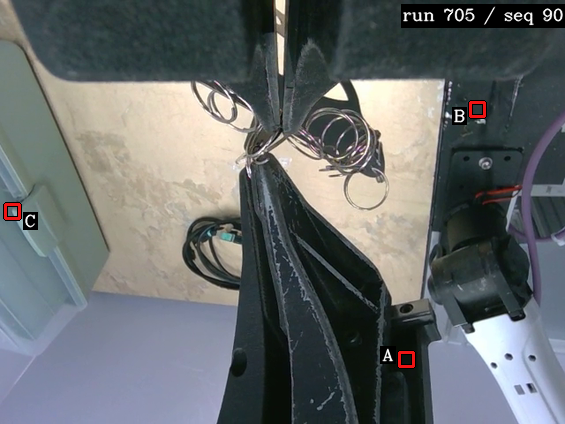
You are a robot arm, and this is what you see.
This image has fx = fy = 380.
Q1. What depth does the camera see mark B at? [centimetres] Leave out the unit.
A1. 39.0

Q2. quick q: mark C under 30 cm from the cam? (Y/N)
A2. N

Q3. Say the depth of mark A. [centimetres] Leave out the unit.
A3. 15.1

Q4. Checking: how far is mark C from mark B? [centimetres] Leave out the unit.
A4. 54.1

